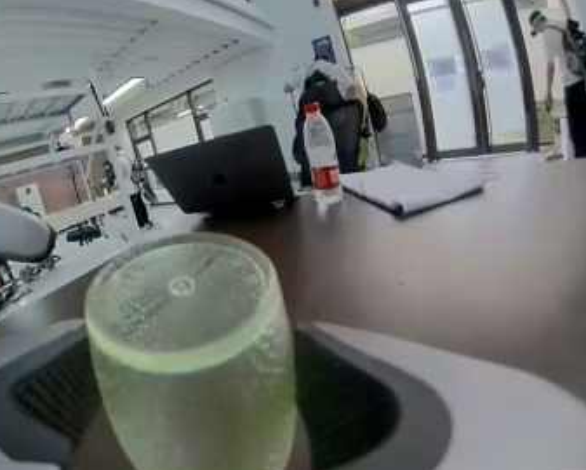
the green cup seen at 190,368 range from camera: 0.079 meters
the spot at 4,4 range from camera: 0.644 meters
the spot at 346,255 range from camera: 0.396 meters
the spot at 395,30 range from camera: 3.234 meters
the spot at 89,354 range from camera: 0.083 meters
